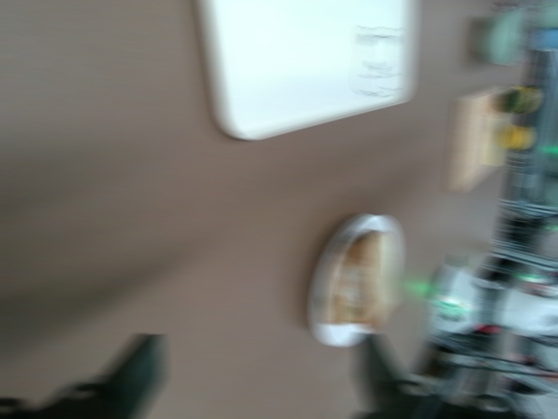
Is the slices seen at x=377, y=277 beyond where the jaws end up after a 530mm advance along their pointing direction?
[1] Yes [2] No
[2]
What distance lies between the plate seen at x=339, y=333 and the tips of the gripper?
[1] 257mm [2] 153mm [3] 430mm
[3]
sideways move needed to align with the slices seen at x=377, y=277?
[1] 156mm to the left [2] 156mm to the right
[2]
